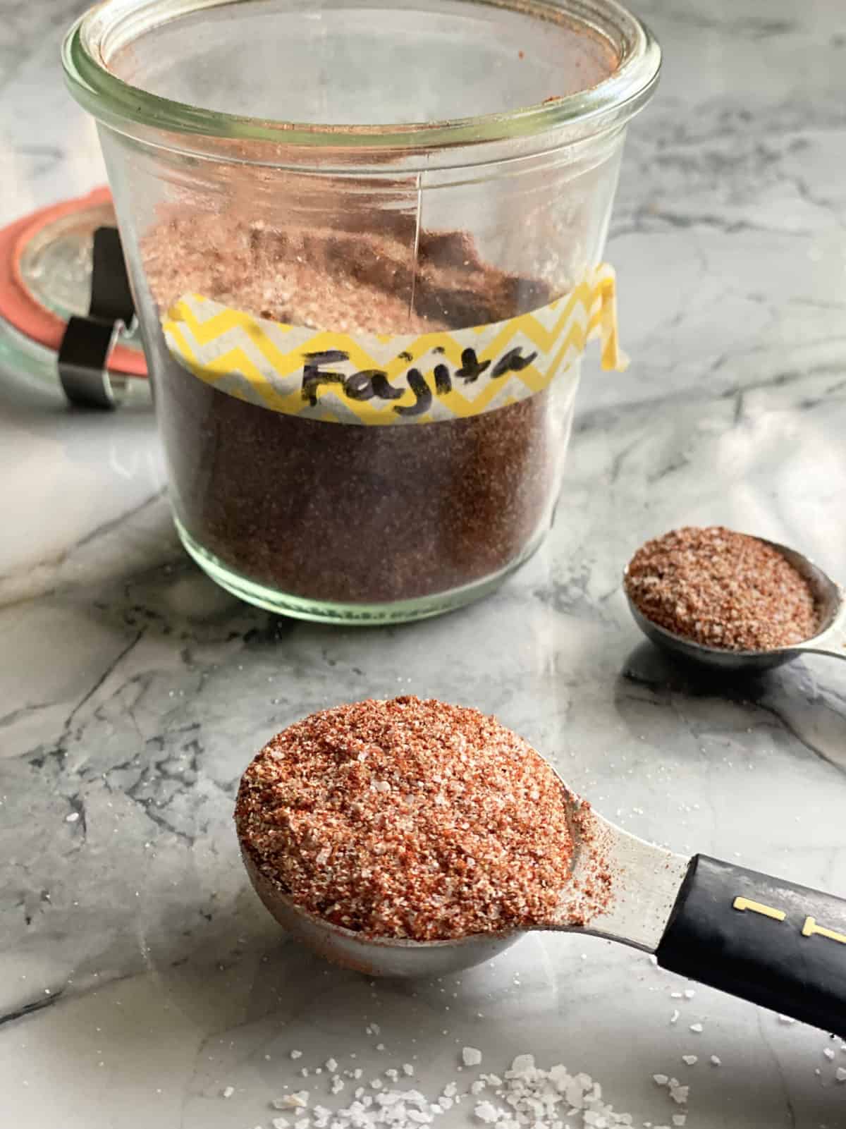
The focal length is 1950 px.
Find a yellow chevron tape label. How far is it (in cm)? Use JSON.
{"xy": [393, 358], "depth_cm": 30.5}
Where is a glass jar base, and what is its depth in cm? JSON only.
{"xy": [347, 610], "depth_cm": 33.6}
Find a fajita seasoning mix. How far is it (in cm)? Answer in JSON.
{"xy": [362, 405], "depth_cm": 30.9}
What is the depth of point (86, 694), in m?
0.33
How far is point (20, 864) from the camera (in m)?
0.30
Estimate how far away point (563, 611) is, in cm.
35.1
